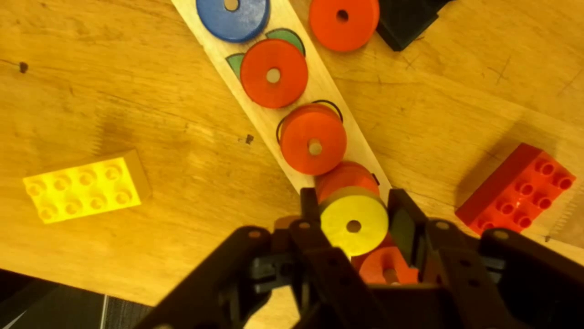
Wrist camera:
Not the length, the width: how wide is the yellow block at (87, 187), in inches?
Something like 1.2 in.

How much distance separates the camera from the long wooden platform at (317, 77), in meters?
Depth: 0.192 m.

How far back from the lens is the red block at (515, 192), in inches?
8.2 in or so.

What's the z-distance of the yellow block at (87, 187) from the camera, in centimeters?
Roughly 19.9 cm.

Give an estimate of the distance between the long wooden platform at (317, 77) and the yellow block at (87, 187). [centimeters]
Looks like 15.0 cm.

